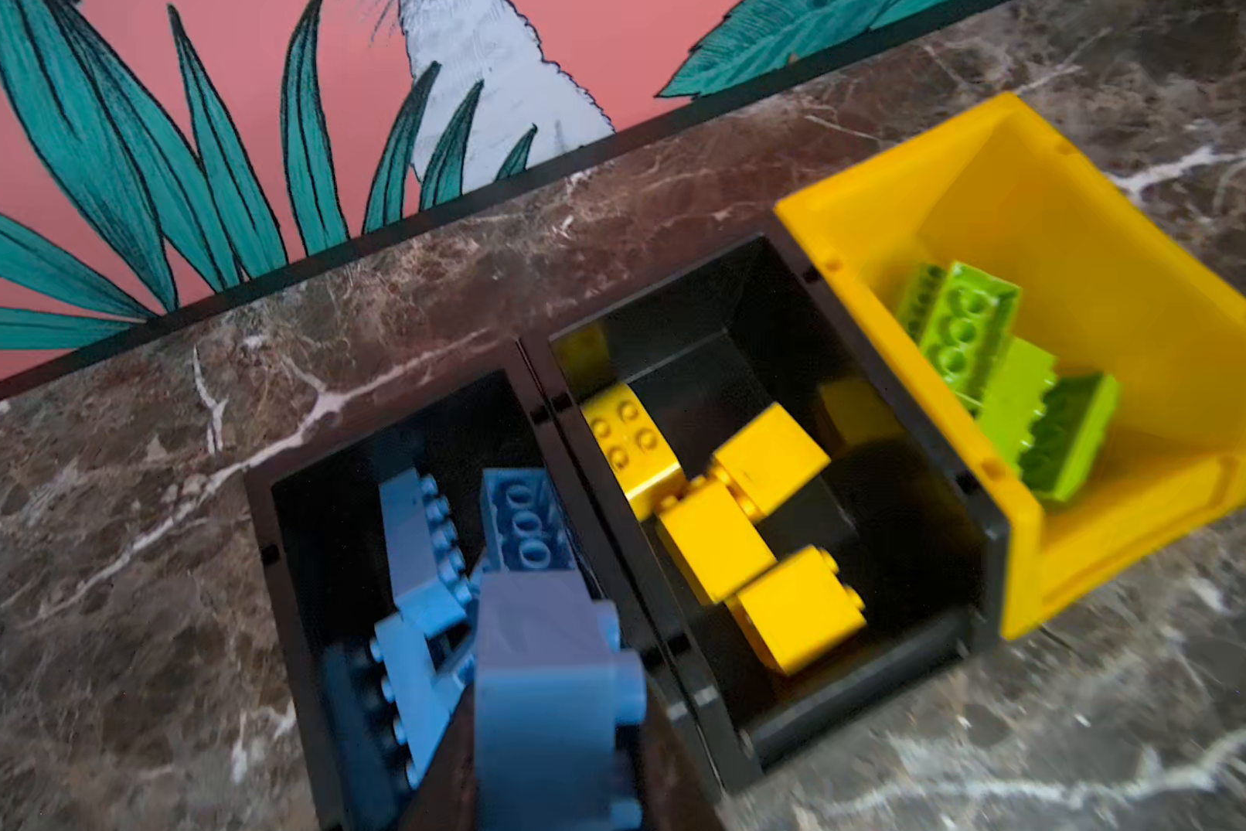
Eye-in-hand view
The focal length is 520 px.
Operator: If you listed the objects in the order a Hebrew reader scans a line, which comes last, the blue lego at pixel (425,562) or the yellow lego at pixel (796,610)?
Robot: The blue lego.
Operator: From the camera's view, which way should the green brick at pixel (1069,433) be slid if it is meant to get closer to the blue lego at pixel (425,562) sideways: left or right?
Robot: Left.
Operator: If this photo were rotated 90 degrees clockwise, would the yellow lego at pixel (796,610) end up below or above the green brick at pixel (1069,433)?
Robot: Above.
